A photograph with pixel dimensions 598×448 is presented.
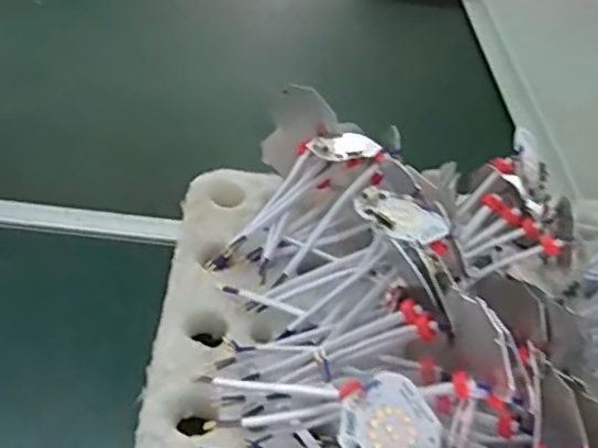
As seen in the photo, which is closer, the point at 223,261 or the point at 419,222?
the point at 419,222

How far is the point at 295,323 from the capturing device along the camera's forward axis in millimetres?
420

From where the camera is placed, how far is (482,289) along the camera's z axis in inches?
16.40

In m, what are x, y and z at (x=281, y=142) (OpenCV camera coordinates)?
(-0.014, -0.064, 0.513)

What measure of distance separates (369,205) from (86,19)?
0.62 metres

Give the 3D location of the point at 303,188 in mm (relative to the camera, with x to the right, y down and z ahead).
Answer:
(3, -26, 475)

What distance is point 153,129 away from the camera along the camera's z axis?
81.2 cm

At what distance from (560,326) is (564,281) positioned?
66 mm

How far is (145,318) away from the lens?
1.480 feet

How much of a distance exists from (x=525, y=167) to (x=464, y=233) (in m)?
0.06

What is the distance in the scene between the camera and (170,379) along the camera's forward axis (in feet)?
1.32

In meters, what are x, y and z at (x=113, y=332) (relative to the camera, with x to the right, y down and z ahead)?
(-0.125, 0.073, 0.444)

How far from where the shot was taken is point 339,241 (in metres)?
0.48

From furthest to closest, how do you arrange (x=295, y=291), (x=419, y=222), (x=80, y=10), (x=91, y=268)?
(x=80, y=10) → (x=91, y=268) → (x=295, y=291) → (x=419, y=222)

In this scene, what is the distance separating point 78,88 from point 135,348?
49.0 centimetres

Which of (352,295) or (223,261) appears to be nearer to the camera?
(352,295)

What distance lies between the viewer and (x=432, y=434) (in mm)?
316

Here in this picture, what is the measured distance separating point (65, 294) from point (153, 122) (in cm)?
39.8

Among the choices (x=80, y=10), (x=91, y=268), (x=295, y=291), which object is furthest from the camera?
(x=80, y=10)

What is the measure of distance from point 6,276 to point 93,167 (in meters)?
0.26

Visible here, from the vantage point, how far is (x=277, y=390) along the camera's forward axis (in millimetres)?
358

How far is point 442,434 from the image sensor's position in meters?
0.32

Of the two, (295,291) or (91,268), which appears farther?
(91,268)
